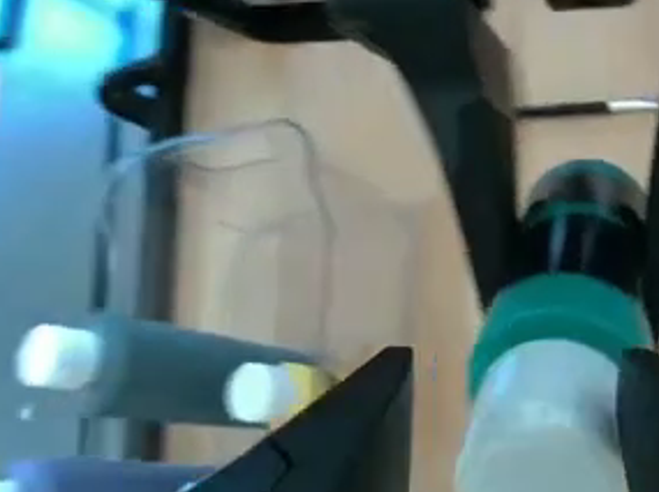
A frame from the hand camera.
(1) From this photo, how wide is the cap seen at x=58, y=356? [metres] Digits only.
Solution: 0.035
(2) I'd like the distance from the camera to the cap seen at x=58, y=356. [metres] Digits only.
Solution: 0.328
